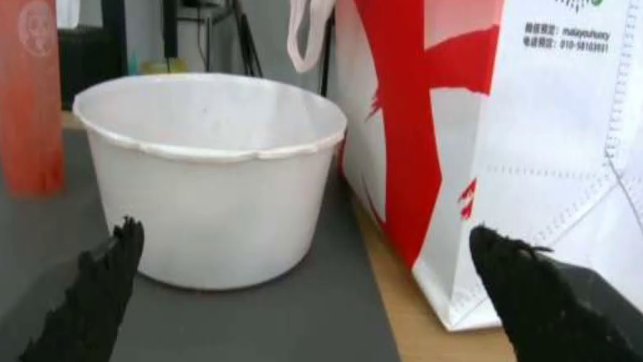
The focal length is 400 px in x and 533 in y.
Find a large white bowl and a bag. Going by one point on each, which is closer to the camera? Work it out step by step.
Large white bowl: pixel (216, 160), depth ≈ 26.4 cm
Bag: pixel (507, 65), depth ≈ 23.6 cm
Compare the depths: 23.6 < 26.4
Closer: bag
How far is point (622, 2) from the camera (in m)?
0.230
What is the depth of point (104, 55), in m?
0.736
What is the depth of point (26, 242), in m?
0.375
